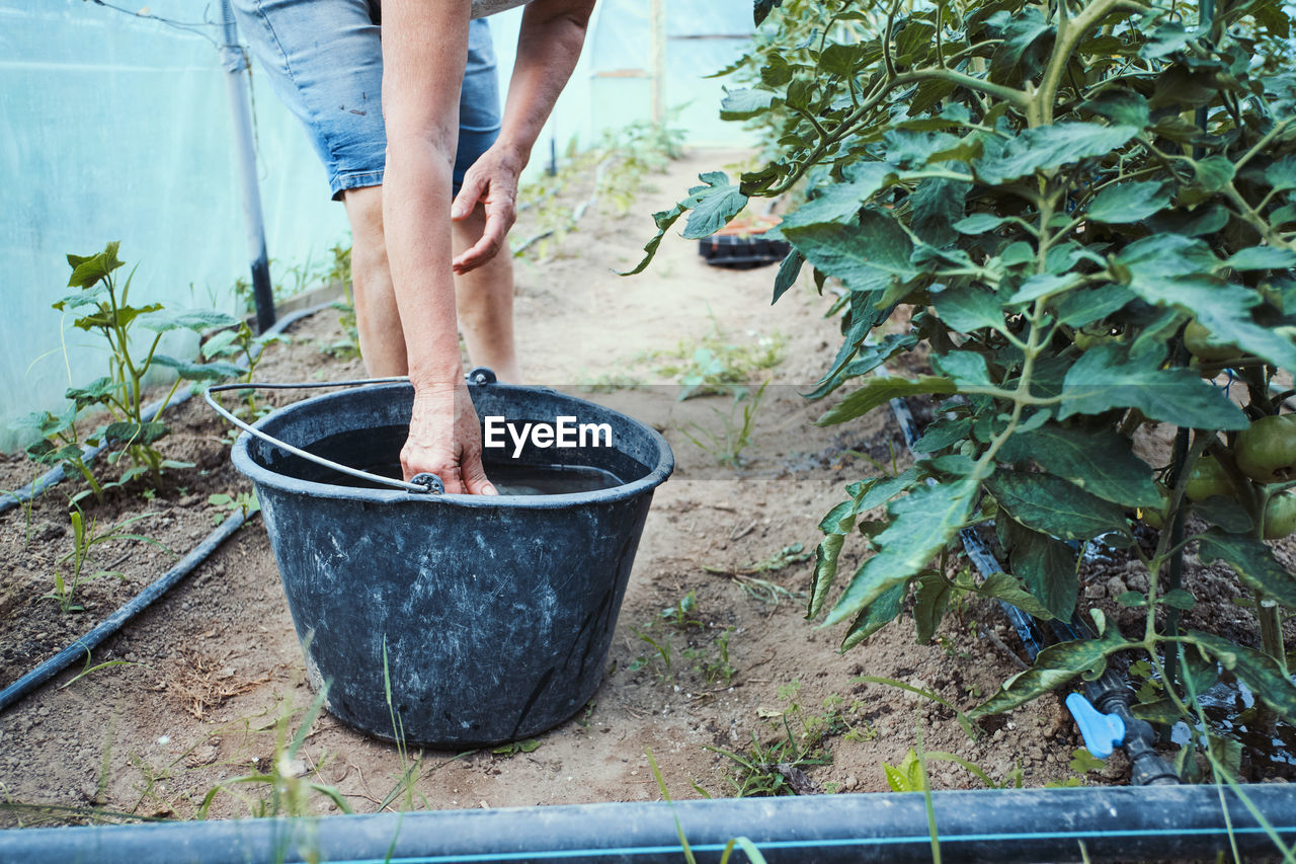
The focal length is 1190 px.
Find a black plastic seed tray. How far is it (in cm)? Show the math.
Pixel: (741, 250)
Endpoints: (698, 249), (790, 250)
Size in the image = √((790 - 698)² + (250 - 249)²) = 92 px
Actual size ≈ 23.0 cm
Depth = focal length × actual size / size in the image = 1190 × 23.0 / 92 = 297.5 cm
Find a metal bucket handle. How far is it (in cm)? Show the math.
Pixel: (408, 485)
Endpoints: (204, 397), (439, 477)
Size in the image = √((439 - 204)² + (477 - 397)²) = 248 px
Actual size ≈ 19.6 cm
Depth = focal length × actual size / size in the image = 1190 × 19.6 / 248 = 94.0 cm
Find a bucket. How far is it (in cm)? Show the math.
Pixel: (450, 559)
Endpoints: (267, 528), (625, 586)
Size in the image = √((625 - 267)² + (586 - 528)²) = 363 px
Actual size ≈ 30.7 cm
Depth = focal length × actual size / size in the image = 1190 × 30.7 / 363 = 100.6 cm
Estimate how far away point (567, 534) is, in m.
0.967
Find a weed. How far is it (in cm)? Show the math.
Pixel: (122, 370)
Endpoints: (96, 497), (116, 245)
Size in the image = √((116 - 96)² + (497 - 245)²) = 253 px
Actual size ≈ 28.6 cm
Depth = focal length × actual size / size in the image = 1190 × 28.6 / 253 = 134.5 cm
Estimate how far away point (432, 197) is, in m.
0.996
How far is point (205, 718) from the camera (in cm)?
108.0
